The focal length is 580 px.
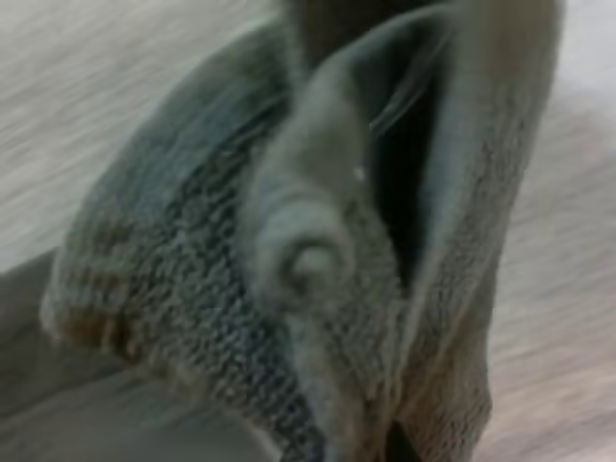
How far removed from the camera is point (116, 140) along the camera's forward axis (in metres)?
0.18

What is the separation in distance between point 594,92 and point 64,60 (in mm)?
169

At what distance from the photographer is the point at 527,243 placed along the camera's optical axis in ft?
0.68

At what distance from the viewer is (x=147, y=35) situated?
176 millimetres

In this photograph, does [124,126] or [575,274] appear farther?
[575,274]

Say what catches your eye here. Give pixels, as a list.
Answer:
- held towel [290, 270]

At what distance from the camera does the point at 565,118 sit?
0.653 feet

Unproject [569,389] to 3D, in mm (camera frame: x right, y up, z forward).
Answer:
(94, -56, 223)

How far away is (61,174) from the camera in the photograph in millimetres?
182

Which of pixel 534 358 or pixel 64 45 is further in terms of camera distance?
pixel 534 358

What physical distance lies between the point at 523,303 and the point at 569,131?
6.2 cm

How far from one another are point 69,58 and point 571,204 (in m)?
0.17

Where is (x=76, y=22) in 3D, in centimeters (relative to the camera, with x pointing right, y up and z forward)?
(-7.1, 6.4, 17.3)

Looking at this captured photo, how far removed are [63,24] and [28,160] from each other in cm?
4.2

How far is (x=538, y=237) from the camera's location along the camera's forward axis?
0.21 meters

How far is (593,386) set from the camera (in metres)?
0.22

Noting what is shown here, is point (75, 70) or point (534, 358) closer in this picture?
point (75, 70)

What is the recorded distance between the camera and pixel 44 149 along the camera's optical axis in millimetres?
180
